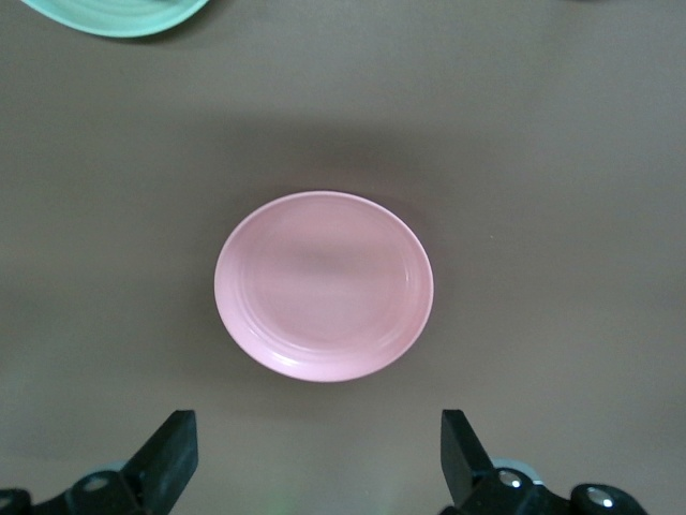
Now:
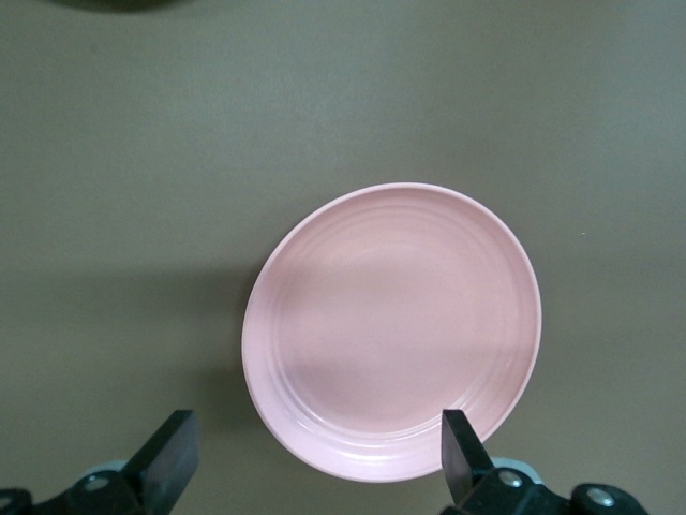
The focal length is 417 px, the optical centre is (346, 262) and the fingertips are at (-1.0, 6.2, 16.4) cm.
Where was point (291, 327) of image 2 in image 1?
[253, 272]
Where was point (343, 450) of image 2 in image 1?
[285, 355]
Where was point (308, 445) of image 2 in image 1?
[259, 349]
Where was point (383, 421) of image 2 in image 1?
[315, 341]
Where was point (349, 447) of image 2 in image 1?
[290, 355]
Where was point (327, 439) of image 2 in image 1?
[274, 346]
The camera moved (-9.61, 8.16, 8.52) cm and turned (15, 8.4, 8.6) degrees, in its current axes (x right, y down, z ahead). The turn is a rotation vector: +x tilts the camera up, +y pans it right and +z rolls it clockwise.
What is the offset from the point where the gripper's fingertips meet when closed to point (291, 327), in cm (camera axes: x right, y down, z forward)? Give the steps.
Match in image 1: (253, 272)
Lens distortion: small
Corrected for the turn = (253, 272) rotated by (-15, -8.4, -8.6) degrees = (191, 408)
Parallax in x = 191 - 291 = -100 px
Pixels from centre = 191 - 346 = -155 px
Depth = (focal length * move right - pixels from centre * move ahead) / parallax = (417 * (-9.61) - (-155) * 8.52) / (-100) = (-4007.37 - (-1320.6)) / (-100) = -2686.77 / (-100) = 26.9 cm
Right of the camera = (x - centre x) * depth / focal length = (291 - 346) * 26.9 / 417 = -3.5 cm
Down from the camera = (y - centre y) * depth / focal length = (327 - 262) * 26.9 / 417 = 4.2 cm
From the fingertips = (right, down, depth) - fingertips = (-3.5, 4.2, 26.9) - (-1.0, 6.2, 16.4) = (-2.5, -2.0, 10.5) cm
Is that point where the fingertips would close? no
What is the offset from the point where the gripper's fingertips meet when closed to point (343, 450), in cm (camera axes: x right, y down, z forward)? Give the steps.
Match in image 1: (285, 355)
Lens distortion: small
Corrected for the turn = (285, 355) rotated by (-15, -8.4, -8.6) degrees = (236, 500)
Parallax in x = 236 - 343 = -107 px
Pixels from centre = 236 - 346 = -110 px
Depth = (focal length * move right - pixels from centre * move ahead) / parallax = (417 * (-9.61) - (-110) * 8.52) / (-107) = (-4007.37 - (-937.2)) / (-107) = -3070.17 / (-107) = 28.7 cm
Right of the camera = (x - centre x) * depth / focal length = (343 - 346) * 28.7 / 417 = -0.2 cm
Down from the camera = (y - centre y) * depth / focal length = (450 - 262) * 28.7 / 417 = 12.9 cm
From the fingertips = (right, down, depth) - fingertips = (-0.2, 12.9, 28.7) - (-1.0, 6.2, 16.4) = (0.8, 6.7, 12.3) cm
Is that point where the fingertips would close? no
